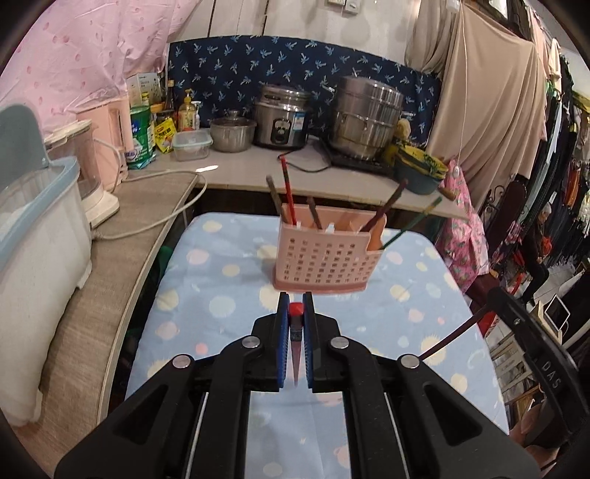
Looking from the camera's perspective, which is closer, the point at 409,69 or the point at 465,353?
the point at 465,353

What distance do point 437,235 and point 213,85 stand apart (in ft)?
4.361

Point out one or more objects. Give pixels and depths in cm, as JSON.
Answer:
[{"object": "dotted blue tabletop", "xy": [207, 295], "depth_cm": 36.8}, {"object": "pink perforated plastic caddy", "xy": [326, 254], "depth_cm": 35.4}, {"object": "red-tipped chopstick", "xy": [296, 332], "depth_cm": 11.0}]

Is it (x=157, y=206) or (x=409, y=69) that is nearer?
(x=157, y=206)

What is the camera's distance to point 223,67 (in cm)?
82.4

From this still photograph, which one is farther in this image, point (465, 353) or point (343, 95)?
point (343, 95)

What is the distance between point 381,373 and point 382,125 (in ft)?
2.813

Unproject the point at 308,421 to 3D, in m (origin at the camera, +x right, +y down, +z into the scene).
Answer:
(0.017, 0.248, 0.234)

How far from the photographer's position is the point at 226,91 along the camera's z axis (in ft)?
3.027

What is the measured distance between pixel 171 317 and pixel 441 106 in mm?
1395

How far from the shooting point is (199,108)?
3.184 ft

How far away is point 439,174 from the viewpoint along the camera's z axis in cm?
72.7

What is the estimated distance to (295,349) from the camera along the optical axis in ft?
0.384

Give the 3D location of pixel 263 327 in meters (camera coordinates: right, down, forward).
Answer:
(-0.014, 0.038, 0.092)

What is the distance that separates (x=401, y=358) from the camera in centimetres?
6.6

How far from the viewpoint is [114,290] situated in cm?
26.2

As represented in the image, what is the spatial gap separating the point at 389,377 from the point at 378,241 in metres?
0.357

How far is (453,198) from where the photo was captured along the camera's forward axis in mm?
856
